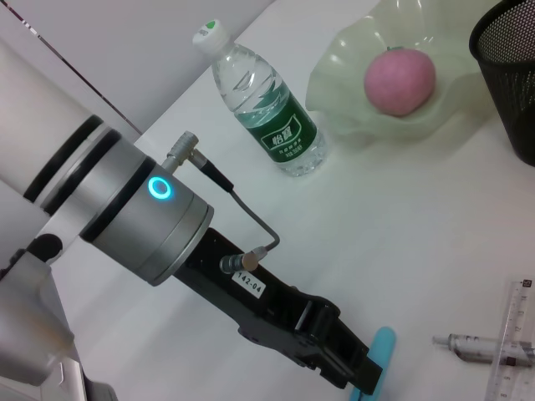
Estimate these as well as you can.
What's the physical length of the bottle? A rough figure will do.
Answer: approximately 18 cm
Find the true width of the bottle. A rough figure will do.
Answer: approximately 6 cm
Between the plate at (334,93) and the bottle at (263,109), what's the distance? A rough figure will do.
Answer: approximately 10 cm
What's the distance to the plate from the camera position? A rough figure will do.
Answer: approximately 54 cm
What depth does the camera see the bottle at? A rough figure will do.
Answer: approximately 48 cm
